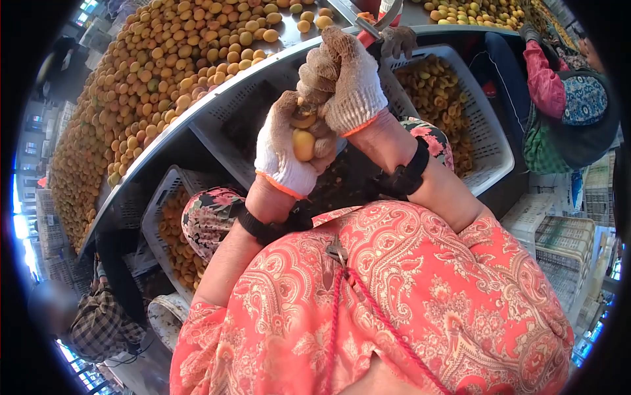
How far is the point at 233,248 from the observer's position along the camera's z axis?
22.8cm

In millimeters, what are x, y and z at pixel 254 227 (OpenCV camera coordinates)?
(-79, 38, 224)

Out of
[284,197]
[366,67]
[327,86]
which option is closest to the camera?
[366,67]

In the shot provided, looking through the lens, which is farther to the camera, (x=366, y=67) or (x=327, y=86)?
(x=327, y=86)

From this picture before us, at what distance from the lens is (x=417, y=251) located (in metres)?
0.158

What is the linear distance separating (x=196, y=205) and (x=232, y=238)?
182 millimetres

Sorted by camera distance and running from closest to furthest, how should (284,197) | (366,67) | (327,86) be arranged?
(366,67) < (327,86) < (284,197)

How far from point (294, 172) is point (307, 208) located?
0.567 meters

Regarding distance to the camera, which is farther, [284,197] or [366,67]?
[284,197]

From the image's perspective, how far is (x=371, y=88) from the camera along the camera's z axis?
0.178 metres

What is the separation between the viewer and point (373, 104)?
183 mm

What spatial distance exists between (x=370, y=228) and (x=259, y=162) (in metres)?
0.141

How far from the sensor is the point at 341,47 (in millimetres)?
159

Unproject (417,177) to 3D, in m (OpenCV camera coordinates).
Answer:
(0.109, -0.019, 0.211)

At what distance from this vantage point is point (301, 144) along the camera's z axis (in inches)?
8.65

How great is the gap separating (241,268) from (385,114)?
240 mm

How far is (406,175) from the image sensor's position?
0.211 m

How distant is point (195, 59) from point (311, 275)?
2.191ft

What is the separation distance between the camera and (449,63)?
54.1cm

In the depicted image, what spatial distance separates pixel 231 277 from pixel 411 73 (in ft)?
2.612

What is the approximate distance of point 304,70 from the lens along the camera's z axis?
194 millimetres

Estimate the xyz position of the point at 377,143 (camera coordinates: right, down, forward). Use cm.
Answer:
(5.9, -5.4, 20.7)
